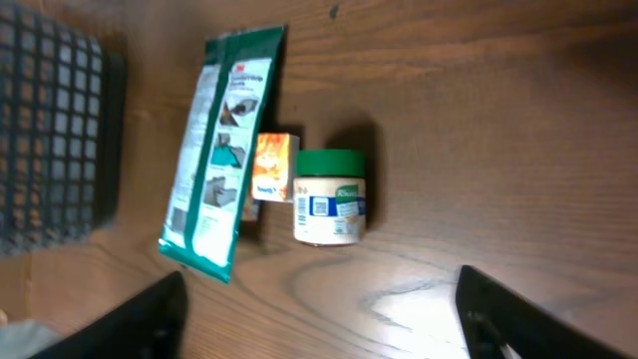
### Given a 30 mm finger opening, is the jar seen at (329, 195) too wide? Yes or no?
Yes

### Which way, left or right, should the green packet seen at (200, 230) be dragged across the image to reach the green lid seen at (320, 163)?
Right

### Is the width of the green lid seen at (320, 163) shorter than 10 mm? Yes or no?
No

